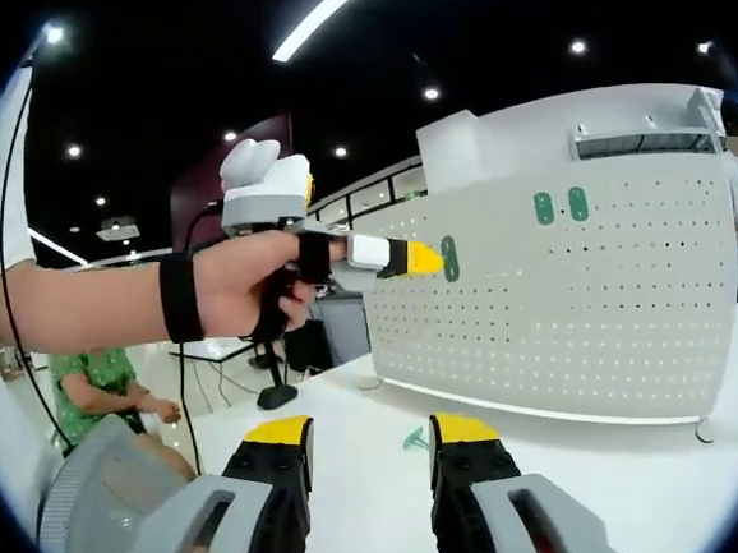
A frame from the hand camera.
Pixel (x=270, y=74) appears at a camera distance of 198.3 cm.
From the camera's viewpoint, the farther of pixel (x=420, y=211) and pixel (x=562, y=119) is pixel (x=562, y=119).
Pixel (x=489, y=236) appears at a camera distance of 37.2 cm.
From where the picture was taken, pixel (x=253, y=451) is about 6.7 cm away.
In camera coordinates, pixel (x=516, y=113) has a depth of 217.7 cm.
